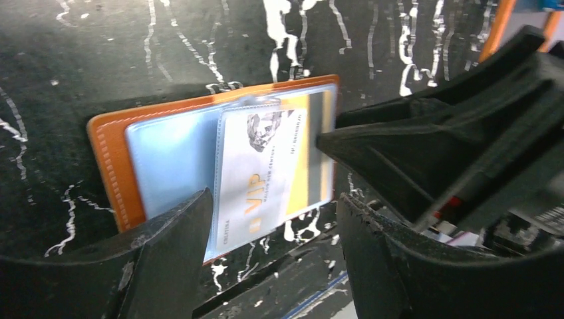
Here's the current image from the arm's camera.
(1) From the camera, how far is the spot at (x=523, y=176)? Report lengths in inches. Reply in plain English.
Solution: 4.9 inches, roughly.
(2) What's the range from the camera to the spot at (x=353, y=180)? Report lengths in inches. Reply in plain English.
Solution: Estimated at 10.5 inches.
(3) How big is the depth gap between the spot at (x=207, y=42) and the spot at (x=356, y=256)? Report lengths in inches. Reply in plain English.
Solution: Close to 1.3 inches.
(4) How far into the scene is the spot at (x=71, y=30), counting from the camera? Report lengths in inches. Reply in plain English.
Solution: About 4.4 inches.
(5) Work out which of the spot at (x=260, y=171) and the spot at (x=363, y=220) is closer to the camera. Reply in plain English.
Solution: The spot at (x=363, y=220) is closer.
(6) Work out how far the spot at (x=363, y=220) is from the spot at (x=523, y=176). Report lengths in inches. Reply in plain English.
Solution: It's about 3.2 inches.
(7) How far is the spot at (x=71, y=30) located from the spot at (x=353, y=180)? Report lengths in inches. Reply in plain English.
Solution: That's roughly 8.9 inches.
